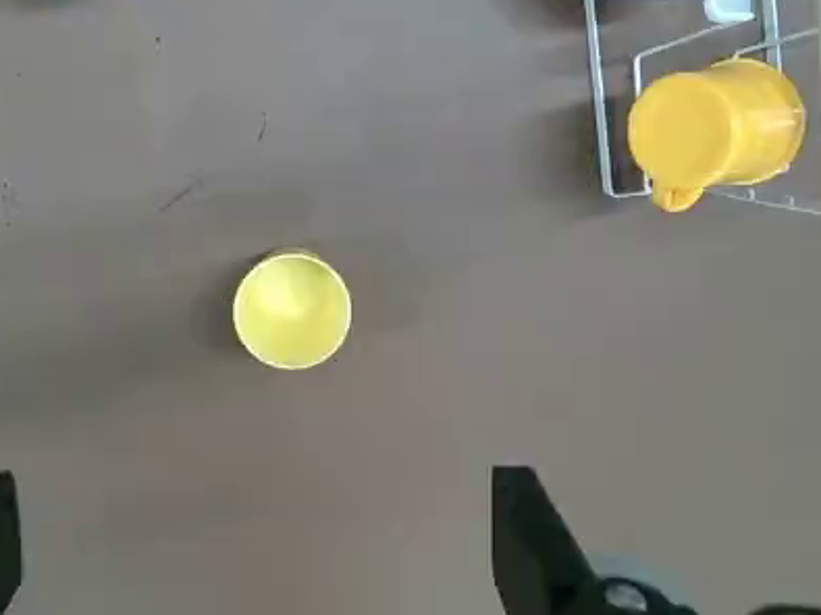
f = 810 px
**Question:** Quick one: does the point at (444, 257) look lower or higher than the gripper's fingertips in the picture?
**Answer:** higher

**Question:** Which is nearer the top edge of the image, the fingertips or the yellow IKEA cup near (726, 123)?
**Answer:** the yellow IKEA cup near (726, 123)

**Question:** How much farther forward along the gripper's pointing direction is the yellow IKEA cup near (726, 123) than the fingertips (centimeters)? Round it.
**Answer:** about 28 centimeters

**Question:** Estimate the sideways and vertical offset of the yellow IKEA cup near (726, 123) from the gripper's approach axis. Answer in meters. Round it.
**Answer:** right by 0.23 meters / up by 0.06 meters

